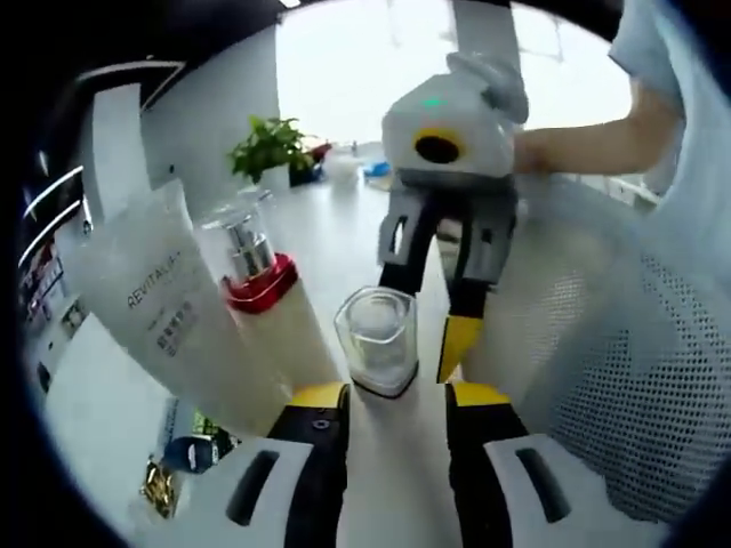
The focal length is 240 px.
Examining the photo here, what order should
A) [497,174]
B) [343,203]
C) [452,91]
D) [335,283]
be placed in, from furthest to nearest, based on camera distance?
[343,203] > [335,283] > [497,174] > [452,91]

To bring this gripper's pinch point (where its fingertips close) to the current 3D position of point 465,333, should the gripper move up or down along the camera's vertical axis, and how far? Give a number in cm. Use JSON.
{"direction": "up", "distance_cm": 2.0}

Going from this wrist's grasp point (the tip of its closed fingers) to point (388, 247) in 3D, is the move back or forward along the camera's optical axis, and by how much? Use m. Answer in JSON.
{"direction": "forward", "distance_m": 0.034}

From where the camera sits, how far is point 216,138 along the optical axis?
1713 millimetres

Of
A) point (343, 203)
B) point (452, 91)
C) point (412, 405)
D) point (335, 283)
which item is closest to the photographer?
point (452, 91)

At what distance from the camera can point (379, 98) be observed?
1.727 metres

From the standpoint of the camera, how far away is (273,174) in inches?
31.97

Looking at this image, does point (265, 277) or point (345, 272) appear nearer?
point (265, 277)

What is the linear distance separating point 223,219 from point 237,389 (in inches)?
2.92

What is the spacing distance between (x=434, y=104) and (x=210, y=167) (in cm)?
286.7

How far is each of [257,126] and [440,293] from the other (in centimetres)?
101.0

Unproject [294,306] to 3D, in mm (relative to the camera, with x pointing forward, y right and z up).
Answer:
(115, -48, -13)

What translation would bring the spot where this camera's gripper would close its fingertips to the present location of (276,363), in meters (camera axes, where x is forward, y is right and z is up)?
(-0.011, -0.057, 0.007)

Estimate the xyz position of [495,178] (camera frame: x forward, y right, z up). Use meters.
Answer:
(0.118, 0.060, 0.057)

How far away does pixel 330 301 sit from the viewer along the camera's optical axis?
0.957 ft

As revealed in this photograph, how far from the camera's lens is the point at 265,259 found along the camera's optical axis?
0.103 m

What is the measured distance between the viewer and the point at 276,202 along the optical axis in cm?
78.2

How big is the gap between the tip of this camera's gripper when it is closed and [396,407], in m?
0.071

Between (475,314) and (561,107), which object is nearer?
(475,314)

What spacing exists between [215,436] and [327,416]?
16.8 centimetres

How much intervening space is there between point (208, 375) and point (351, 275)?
271 millimetres

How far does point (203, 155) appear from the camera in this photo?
69.98 inches

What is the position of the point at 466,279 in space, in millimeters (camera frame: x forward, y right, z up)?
(136, 45, 1)

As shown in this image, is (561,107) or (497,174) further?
(561,107)

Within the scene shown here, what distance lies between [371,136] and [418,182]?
2.200 m

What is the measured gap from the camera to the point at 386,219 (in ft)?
0.531

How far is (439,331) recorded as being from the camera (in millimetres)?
237
